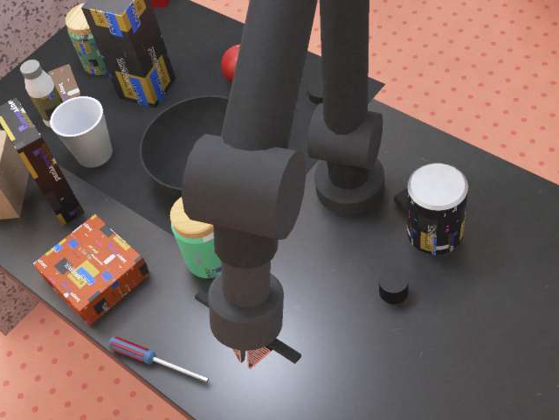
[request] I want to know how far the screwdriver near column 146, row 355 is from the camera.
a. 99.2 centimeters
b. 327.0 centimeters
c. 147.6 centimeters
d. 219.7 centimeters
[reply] a. 99.2 centimeters
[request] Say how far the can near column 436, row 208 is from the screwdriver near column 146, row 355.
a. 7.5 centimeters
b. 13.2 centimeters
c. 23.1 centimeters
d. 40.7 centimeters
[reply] d. 40.7 centimeters
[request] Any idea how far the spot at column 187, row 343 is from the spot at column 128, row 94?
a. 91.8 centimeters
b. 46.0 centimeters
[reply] b. 46.0 centimeters
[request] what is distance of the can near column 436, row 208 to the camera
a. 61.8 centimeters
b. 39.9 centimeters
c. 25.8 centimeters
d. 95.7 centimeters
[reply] d. 95.7 centimeters
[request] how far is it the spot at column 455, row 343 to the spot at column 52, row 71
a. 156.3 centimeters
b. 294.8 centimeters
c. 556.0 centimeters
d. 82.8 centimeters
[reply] d. 82.8 centimeters
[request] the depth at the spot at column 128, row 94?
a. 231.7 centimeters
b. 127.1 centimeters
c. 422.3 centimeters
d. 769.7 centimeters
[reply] b. 127.1 centimeters
